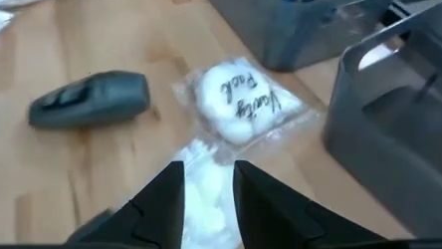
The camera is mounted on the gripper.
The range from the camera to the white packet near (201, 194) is 220 millimetres.
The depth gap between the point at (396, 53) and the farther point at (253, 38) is 50 millimetres.
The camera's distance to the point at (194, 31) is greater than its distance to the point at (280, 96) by 85 millimetres.
